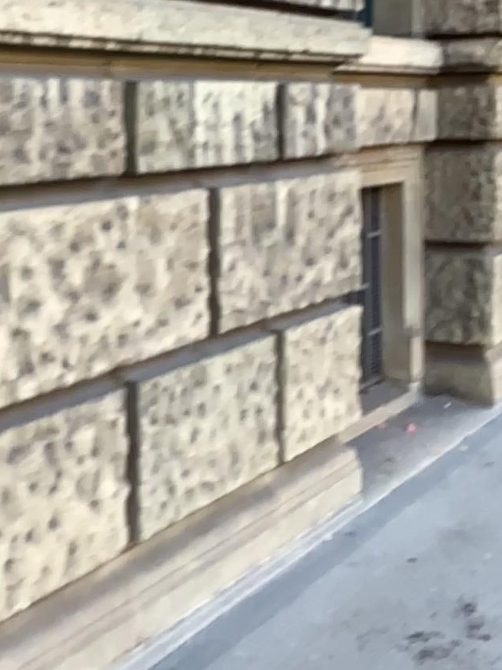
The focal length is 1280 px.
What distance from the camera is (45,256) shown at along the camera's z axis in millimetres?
3050

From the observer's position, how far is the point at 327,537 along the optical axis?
4.44 metres

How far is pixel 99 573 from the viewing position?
11.3 ft

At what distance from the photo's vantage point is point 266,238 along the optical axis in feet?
13.5

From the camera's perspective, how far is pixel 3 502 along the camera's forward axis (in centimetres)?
303

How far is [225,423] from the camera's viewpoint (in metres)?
3.95

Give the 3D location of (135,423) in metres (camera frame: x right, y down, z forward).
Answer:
(-0.31, 0.24, 3.49)

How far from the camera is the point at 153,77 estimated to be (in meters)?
3.45

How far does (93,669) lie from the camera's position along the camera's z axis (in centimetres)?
337

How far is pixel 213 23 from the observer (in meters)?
3.65
